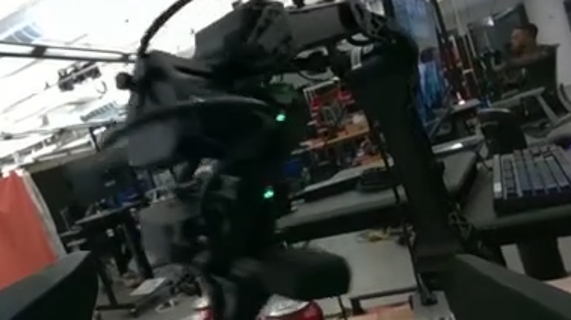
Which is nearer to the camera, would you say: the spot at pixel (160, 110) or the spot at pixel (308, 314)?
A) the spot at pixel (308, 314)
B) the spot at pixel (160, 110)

B)

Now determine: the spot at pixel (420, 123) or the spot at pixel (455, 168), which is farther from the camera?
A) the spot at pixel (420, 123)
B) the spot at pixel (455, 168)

B)

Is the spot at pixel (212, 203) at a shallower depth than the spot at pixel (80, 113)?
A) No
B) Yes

B)

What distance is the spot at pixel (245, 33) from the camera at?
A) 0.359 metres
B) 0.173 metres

A)

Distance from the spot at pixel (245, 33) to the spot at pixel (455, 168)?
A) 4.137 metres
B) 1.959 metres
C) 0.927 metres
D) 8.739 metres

C)

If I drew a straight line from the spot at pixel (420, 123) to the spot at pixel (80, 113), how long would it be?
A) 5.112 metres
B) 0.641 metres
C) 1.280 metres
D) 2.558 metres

A)

